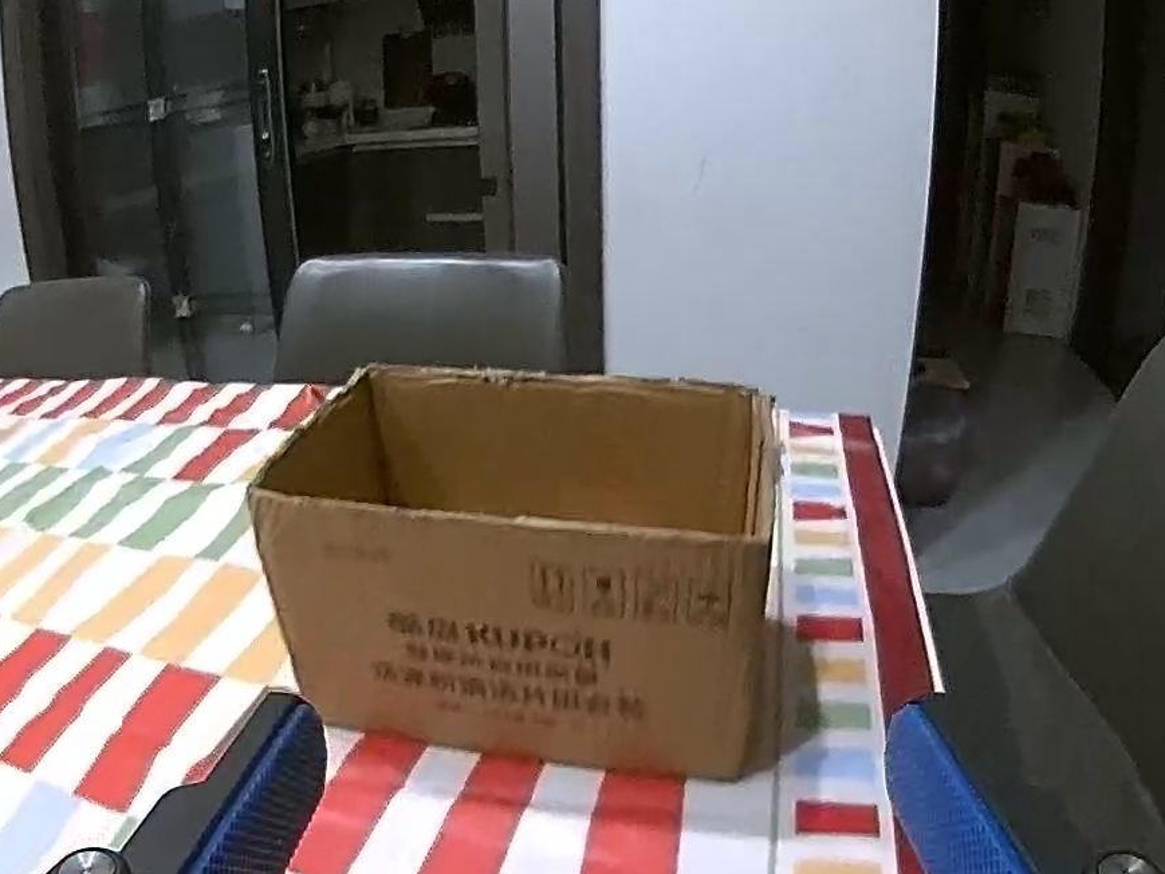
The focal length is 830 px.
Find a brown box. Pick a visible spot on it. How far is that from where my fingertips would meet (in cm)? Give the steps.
Where the fingertips would meet: at (613, 696), depth ~ 12.9 cm
Brown box: at (538, 565), depth ~ 33.1 cm
Ahead = object depth - fingertip depth = 33.1 - 12.9 = 20.2 cm
Right of the fingertips ~ -2.8 cm
Down from the fingertips ~ 0.2 cm
Total distance = sqrt(ahead**2 + right**2 + down**2) = sqrt(20.2**2 + (-2.8)**2 + 0.2**2) = 20.4 cm
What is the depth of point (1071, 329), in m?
3.206
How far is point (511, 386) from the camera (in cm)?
45.7
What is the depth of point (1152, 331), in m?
2.456
